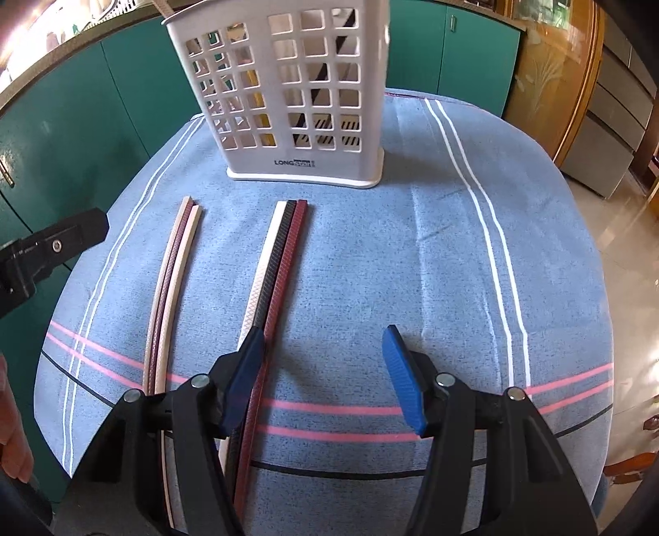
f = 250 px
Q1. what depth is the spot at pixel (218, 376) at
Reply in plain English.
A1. The camera's distance to the spot at pixel (218, 376) comes out to 76 mm.

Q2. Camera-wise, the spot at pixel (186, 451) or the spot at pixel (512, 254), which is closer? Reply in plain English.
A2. When the spot at pixel (186, 451) and the spot at pixel (512, 254) are compared by distance to the camera, the closer is the spot at pixel (186, 451).

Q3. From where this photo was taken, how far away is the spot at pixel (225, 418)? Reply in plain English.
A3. The camera is separated from the spot at pixel (225, 418) by 61 mm.

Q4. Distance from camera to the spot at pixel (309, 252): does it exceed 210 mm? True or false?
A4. False

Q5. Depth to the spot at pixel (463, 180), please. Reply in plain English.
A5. The camera's distance to the spot at pixel (463, 180) comes out to 187 mm.

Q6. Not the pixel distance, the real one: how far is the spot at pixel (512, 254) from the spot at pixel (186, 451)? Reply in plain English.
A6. The spot at pixel (186, 451) lies at a distance from the spot at pixel (512, 254) of about 207 mm.

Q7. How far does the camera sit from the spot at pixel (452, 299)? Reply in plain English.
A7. Relative to the camera, the spot at pixel (452, 299) sits at a depth of 137 mm.

